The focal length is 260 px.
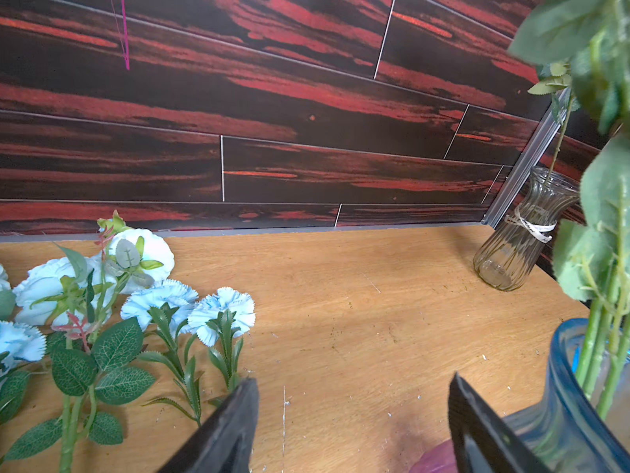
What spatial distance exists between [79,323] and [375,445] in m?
0.313

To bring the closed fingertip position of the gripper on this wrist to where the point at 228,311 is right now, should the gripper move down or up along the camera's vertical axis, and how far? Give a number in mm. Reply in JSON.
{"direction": "down", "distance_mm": 24}

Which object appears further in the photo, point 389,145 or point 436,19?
point 389,145

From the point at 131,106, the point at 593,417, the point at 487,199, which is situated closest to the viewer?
the point at 593,417

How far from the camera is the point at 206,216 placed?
0.473 metres

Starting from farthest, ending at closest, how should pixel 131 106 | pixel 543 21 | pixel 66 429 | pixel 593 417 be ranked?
pixel 131 106, pixel 66 429, pixel 543 21, pixel 593 417

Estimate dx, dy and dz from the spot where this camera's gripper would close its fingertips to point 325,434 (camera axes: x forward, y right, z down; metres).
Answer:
(0.172, 0.000, 0.136)

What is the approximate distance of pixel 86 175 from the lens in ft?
1.275

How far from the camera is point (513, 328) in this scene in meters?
0.417

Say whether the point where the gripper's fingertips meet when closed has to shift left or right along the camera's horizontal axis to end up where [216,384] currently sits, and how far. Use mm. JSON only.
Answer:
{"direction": "left", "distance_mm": 114}

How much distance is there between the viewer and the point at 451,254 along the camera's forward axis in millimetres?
551

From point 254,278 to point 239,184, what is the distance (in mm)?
151

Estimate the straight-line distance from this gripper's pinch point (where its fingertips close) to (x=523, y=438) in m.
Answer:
0.116

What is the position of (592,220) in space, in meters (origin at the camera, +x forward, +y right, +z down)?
(0.121, 0.145, -0.008)

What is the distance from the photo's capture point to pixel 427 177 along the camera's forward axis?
57.5 cm

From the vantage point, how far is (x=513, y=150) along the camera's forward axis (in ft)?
2.008

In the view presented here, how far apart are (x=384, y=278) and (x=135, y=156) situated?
0.407 m

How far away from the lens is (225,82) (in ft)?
1.203

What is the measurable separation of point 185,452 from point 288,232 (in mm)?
444

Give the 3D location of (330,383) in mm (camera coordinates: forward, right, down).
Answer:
(306, 20, 161)

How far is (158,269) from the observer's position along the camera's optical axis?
1.096ft

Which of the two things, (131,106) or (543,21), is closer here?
(543,21)

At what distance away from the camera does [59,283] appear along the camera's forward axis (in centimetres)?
28.8

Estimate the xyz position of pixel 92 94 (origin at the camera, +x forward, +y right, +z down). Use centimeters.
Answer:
(34.1, -25.2, -15.3)

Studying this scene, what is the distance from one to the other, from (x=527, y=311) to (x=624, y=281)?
43.6 centimetres

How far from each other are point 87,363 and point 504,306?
0.585m

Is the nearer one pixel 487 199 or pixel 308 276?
pixel 308 276
